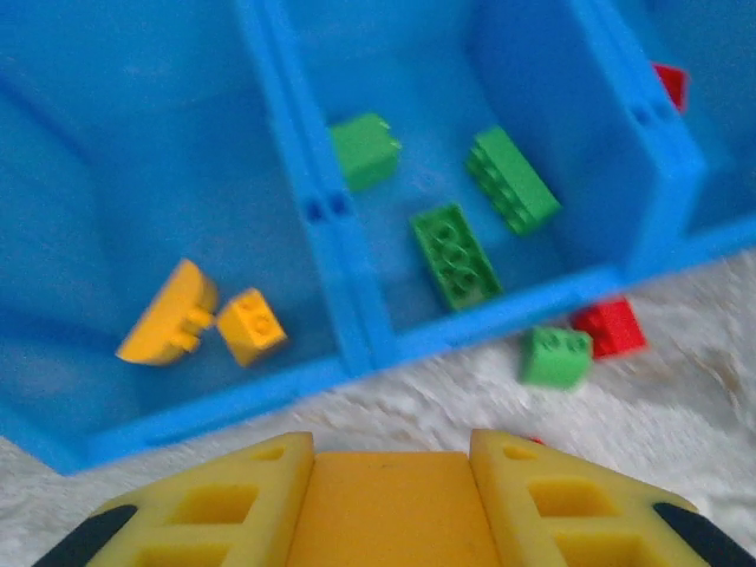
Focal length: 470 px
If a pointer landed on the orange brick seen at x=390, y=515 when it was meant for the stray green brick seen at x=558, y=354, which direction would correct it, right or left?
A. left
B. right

B.

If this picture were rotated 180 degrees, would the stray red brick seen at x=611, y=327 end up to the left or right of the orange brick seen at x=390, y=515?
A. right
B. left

B.

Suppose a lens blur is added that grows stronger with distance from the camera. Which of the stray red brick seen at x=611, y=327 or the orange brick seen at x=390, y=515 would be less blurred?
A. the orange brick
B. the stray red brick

A.

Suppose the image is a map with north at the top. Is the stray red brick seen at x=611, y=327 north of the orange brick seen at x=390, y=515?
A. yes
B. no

A.

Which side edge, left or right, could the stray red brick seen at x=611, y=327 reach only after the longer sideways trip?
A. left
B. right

A.

